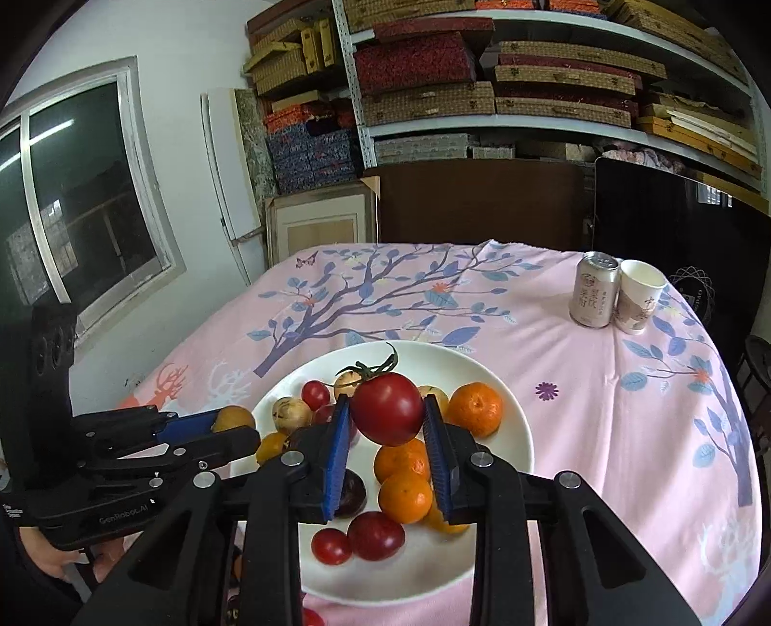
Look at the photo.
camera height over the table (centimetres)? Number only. 23.4
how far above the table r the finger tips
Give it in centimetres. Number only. 13.0
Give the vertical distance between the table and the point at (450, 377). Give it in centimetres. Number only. 2.0
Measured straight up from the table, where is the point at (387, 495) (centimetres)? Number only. 5.2
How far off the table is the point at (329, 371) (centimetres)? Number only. 2.4
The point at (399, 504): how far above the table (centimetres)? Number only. 5.1
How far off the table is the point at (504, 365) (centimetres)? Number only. 0.0
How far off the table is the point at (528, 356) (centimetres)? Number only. 0.0
